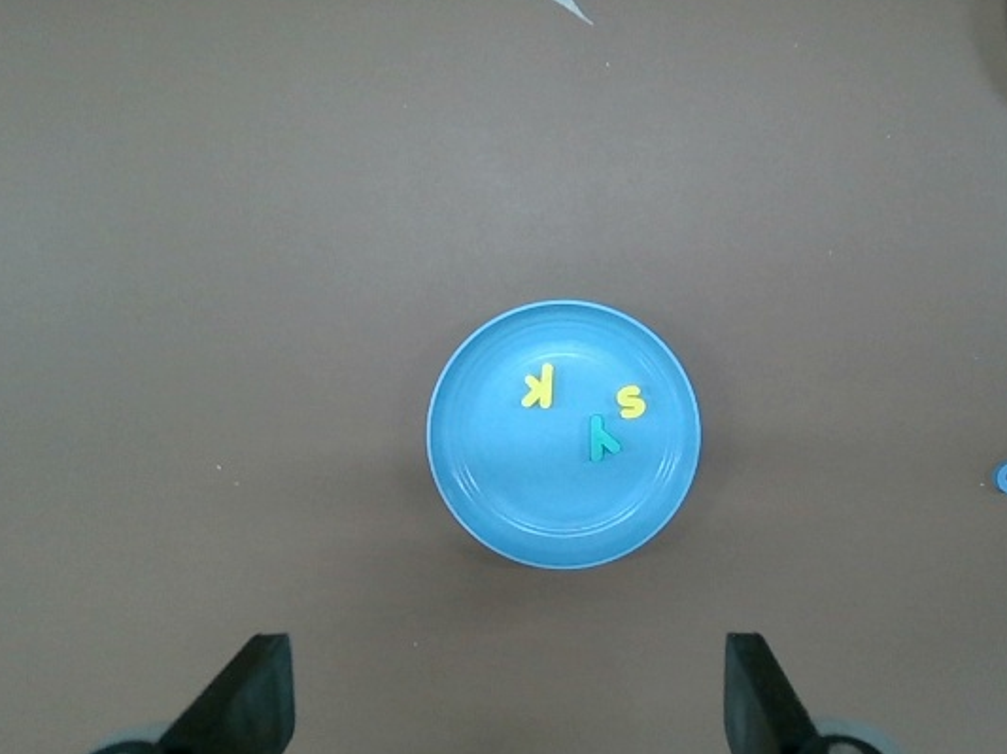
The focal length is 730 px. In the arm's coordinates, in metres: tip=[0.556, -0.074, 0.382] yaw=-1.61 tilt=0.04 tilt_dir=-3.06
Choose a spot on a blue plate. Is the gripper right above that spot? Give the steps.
Blue plate: at (562, 426)
Where the gripper would land: (541, 393)
Gap right in the image ≈ 0.014 m
Gap up in the image ≈ -0.025 m
Image right, in the arm's axes = (cos(yaw), sin(yaw)) = (cos(-1.61), sin(-1.61)) = (-0.039, -0.999)
Image up, in the arm's axes = (-sin(yaw), cos(yaw)) = (0.999, -0.039)
Move = gap right * image right + gap up * image up = 0.014 * (-0.039, -0.999) + (-0.025) * (0.999, -0.039) = (-0.026, -0.013) m
New position = tip + move = (0.556, -0.074) + (-0.026, -0.013) = (0.530, -0.087) m
Distance to move = sqrt((-0.026)^2 + (-0.013)^2) = 0.029 m
Lined up (within 0.02 m)? 0.029 >= 0.02, so no
